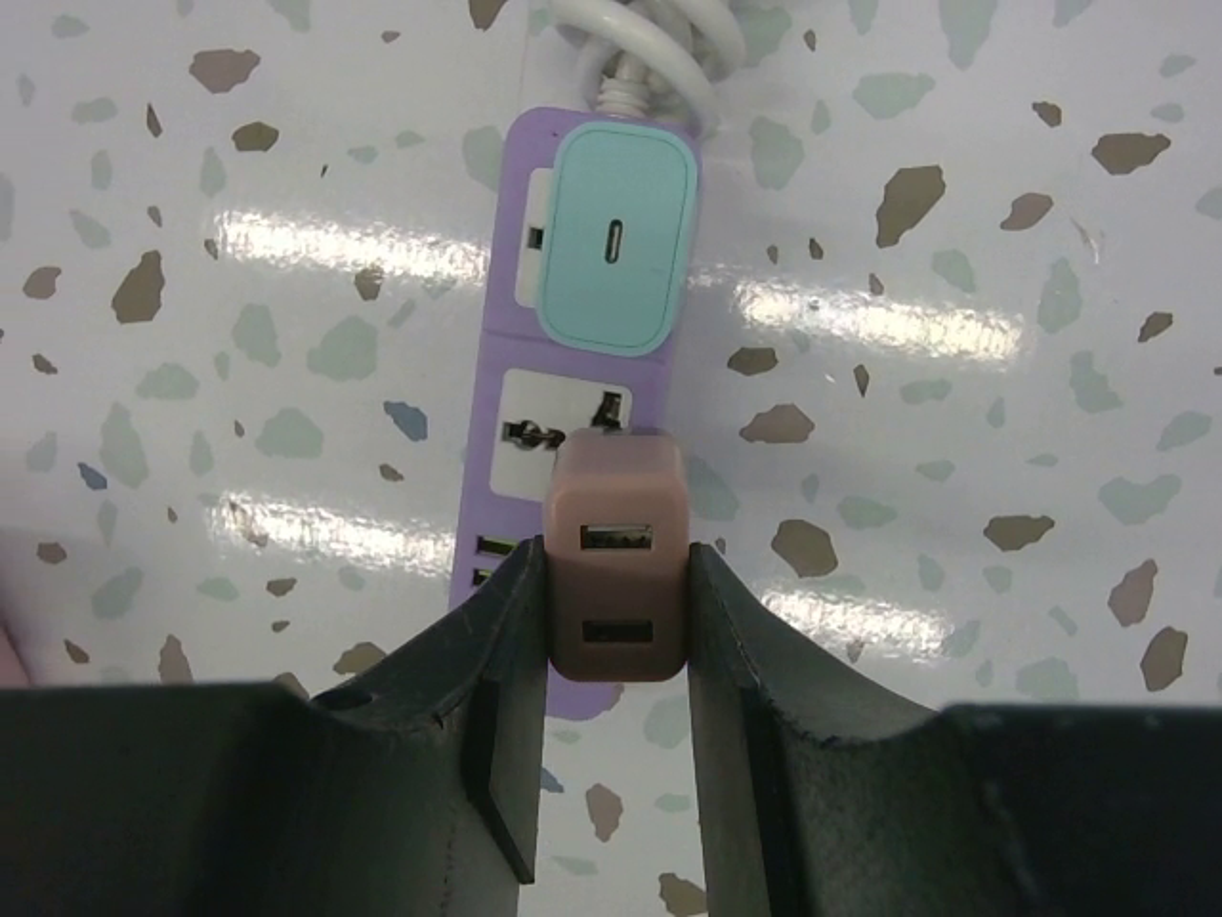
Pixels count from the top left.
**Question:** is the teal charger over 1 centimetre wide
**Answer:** Yes

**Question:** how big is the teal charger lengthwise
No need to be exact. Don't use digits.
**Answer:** Four centimetres

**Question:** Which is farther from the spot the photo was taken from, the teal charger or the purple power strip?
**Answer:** The purple power strip

